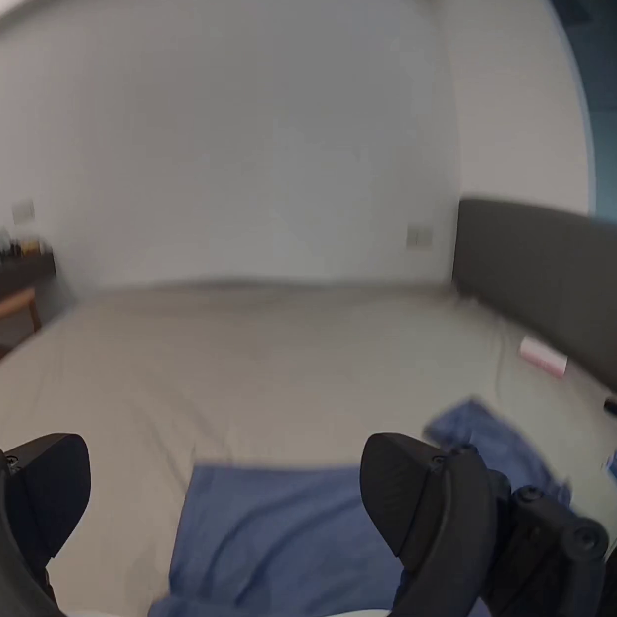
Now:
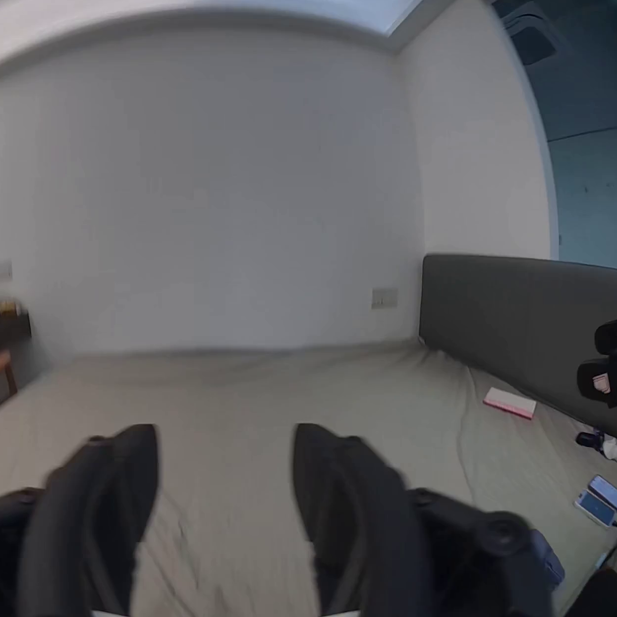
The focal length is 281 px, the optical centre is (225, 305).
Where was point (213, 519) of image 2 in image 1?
[256, 447]
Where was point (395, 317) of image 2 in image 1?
[429, 257]
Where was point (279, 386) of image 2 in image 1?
[315, 316]
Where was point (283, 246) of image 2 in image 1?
[318, 176]
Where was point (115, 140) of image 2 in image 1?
[138, 71]
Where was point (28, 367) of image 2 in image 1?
[53, 303]
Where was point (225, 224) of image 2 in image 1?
[257, 151]
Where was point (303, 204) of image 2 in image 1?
[338, 135]
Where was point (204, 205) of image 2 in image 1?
[235, 133]
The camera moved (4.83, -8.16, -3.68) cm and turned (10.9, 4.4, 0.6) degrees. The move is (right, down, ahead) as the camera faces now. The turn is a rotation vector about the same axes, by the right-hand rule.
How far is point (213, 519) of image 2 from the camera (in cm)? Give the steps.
In image 1: (256, 447)
Lens distortion: too large to triangulate
Depth by eye: about 45.5 cm
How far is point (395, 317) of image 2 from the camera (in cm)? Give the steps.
In image 1: (429, 257)
Lens distortion: too large to triangulate
Depth by eye: about 144.0 cm
